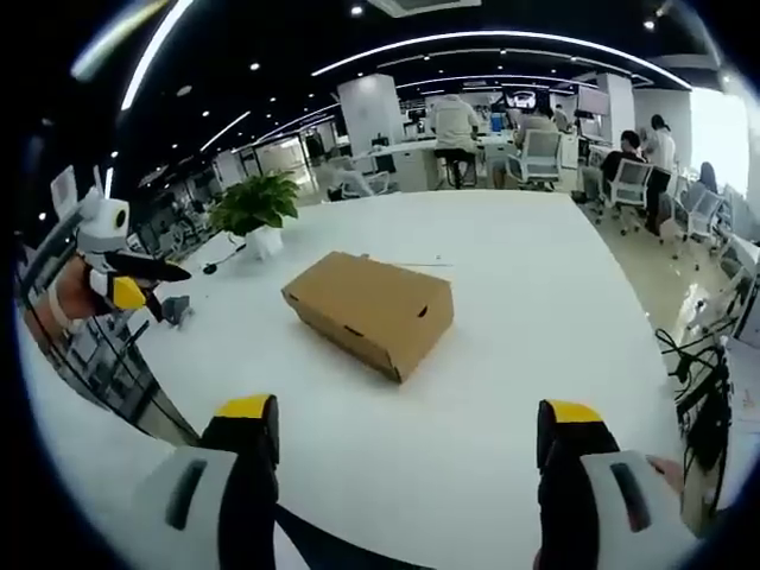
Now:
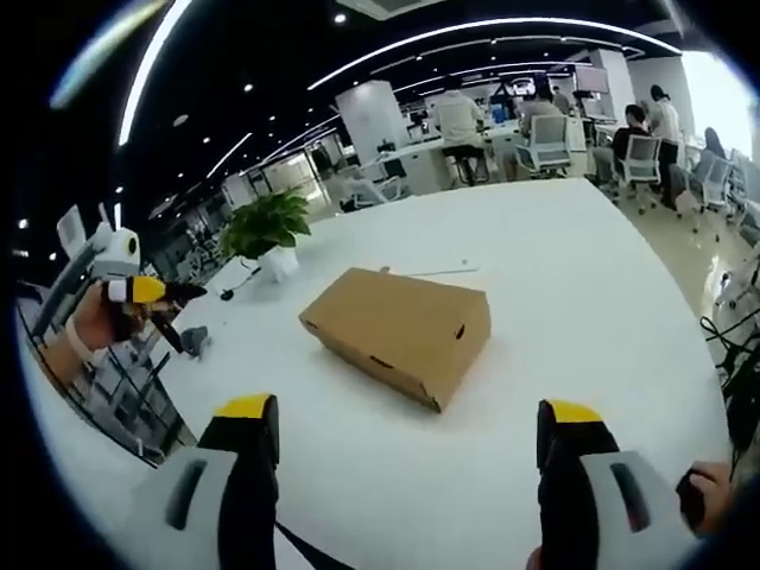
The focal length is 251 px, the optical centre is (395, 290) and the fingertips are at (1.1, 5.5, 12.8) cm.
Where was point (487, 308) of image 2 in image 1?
[450, 296]
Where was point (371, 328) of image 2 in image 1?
[347, 302]
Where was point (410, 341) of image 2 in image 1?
[380, 315]
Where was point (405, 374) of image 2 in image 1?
[372, 343]
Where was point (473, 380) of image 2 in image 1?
[433, 359]
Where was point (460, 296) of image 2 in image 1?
[427, 283]
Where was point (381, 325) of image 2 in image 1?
[356, 301]
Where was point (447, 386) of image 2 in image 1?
[409, 359]
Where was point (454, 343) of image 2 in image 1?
[417, 321]
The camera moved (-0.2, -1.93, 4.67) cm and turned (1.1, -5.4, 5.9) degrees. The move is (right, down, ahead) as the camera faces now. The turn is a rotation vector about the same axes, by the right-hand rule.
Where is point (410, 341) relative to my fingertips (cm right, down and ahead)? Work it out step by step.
Match in image 1: (380, 315)
Lens distortion: small
Corrected for the turn = (380, 315) rotated by (-1.1, 5.4, -5.9) degrees = (407, 320)
Disparity in y = 320 − 341 = -21 px
Pixels from centre = 320 − 290 = 30 px
Depth = (focal length × move down − pixels from centre × move ahead) ÷ disparity = (251 × (-1.93) − 30 × 4.67) ÷ (-21) = (-484.43 − 140.1) ÷ (-21) = -624.53 ÷ (-21) = 29.7 cm
Right of the camera ≈ 1.8 cm
Down from the camera ≈ 6.2 cm
Offset = (right, down, depth) − fingertips = (1.8, 6.2, 29.7) − (1.1, 5.5, 12.8) = (0.7, 0.7, 16.9) cm
Is that point where the fingertips would close? no
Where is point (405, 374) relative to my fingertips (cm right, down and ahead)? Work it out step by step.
Match in image 1: (372, 343)
Lens distortion: too large to triangulate
Depth by eye ≈ 26.8 cm
Right of the camera ≈ 1.1 cm
Down from the camera ≈ 9.4 cm
Offset = (right, down, depth) − fingertips = (1.1, 9.4, 26.8) − (1.1, 5.5, 12.8) = (0.0, 3.9, 14.0) cm
Is that point where the fingertips would close? no
